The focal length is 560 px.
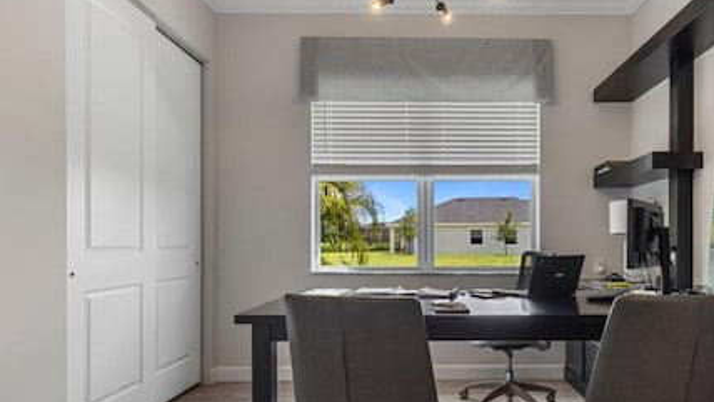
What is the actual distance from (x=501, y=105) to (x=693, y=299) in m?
3.05

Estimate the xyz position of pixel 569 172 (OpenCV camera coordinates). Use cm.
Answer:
(160, -22, 406)

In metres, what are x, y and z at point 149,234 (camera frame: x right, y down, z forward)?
(-1.20, 0.20, 3.44)

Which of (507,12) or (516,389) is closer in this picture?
(516,389)

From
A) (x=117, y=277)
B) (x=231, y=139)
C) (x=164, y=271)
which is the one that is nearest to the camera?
(x=117, y=277)

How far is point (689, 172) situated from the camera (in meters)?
3.02

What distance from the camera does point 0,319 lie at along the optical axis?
2249mm

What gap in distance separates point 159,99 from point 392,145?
161 centimetres

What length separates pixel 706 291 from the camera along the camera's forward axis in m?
2.41

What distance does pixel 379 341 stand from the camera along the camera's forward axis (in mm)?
1444

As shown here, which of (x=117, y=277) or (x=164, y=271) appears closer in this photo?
(x=117, y=277)

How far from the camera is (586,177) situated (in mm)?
4046

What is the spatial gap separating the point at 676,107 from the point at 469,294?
1739 mm

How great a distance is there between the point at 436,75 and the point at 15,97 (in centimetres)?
265

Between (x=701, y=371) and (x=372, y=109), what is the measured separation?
3.26m

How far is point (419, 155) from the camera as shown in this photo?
166 inches

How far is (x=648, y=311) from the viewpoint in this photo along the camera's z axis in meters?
1.31

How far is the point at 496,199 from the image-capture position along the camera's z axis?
4.21 m

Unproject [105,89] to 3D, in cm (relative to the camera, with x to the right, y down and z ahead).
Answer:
(-126, -56, 305)

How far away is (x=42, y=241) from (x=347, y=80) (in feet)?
7.79

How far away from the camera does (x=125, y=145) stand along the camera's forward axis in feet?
10.6

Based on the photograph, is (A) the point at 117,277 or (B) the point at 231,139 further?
(B) the point at 231,139

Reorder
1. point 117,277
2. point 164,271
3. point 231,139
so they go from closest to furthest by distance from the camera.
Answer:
point 117,277 → point 164,271 → point 231,139
